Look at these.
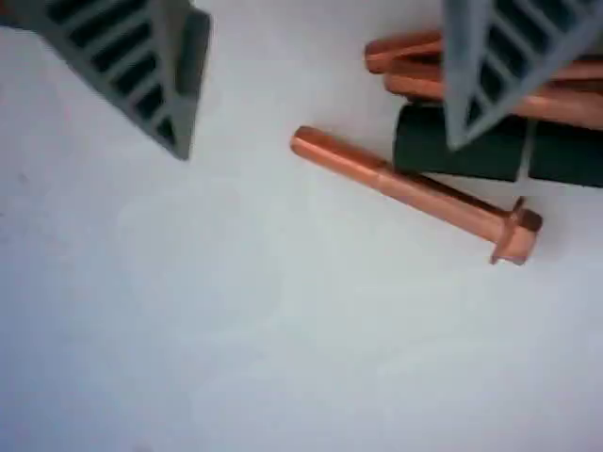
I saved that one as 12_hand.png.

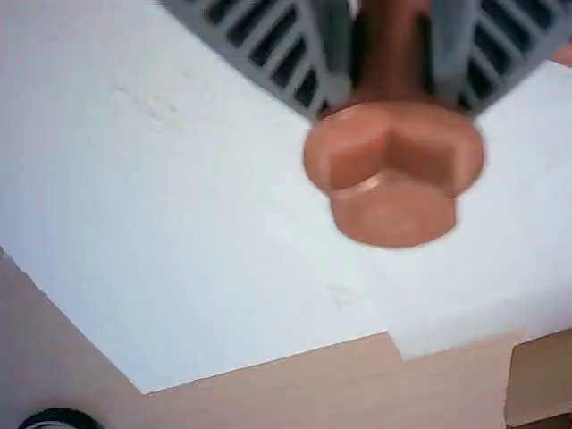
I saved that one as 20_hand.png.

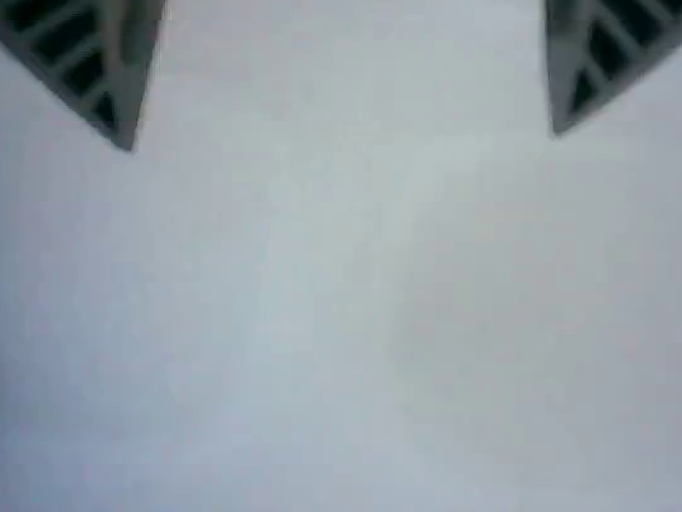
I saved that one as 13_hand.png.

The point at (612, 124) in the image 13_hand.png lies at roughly 17 cm from the camera.
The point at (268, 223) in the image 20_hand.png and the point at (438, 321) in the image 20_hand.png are 14 cm apart.
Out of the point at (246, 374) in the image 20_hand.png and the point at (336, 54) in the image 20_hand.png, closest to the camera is the point at (336, 54) in the image 20_hand.png.
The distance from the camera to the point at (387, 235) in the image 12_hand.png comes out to 23 cm.
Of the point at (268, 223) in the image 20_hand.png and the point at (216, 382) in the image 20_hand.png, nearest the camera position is the point at (216, 382) in the image 20_hand.png.
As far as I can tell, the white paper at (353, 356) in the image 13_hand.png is 19 cm from the camera.
